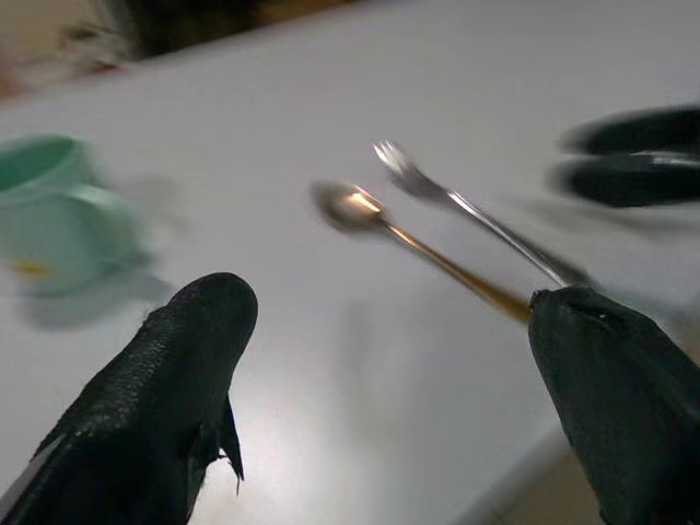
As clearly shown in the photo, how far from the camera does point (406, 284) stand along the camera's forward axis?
28.7cm

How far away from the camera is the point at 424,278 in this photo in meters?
0.290

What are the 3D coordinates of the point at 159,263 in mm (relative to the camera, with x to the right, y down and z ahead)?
(-142, -1, 321)

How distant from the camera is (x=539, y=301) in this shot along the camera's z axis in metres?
0.096

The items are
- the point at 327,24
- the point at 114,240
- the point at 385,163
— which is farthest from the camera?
the point at 327,24

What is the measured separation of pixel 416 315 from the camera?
269 mm

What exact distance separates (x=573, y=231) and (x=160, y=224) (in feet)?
1.024

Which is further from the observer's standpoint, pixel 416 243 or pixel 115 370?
pixel 416 243

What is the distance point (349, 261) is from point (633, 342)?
0.793 ft

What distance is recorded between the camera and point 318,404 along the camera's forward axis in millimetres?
230

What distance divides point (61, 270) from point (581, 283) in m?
0.329

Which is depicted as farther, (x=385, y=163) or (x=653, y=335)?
(x=385, y=163)

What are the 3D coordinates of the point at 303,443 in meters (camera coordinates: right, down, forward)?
(-0.025, 0.086, 0.215)

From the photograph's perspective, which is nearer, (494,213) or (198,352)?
(198,352)

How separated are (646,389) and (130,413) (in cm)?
7.2

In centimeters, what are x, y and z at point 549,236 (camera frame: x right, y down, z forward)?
(13.5, -2.0, 31.1)

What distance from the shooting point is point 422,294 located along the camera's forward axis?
280mm

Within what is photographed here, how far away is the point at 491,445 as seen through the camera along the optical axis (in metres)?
0.209

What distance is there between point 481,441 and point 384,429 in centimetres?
4.6

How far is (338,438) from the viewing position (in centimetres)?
21.6

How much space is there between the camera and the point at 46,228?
0.858ft

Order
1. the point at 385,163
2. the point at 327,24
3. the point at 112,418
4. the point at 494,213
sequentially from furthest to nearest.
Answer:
1. the point at 327,24
2. the point at 385,163
3. the point at 494,213
4. the point at 112,418

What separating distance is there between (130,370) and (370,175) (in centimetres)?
33.4
